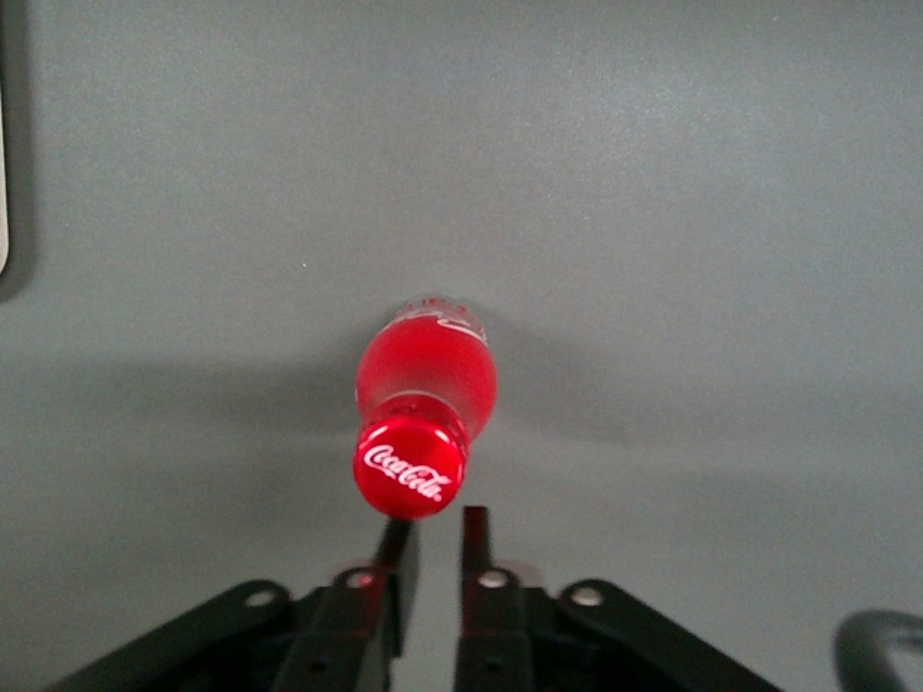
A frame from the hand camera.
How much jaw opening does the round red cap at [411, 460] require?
25 millimetres
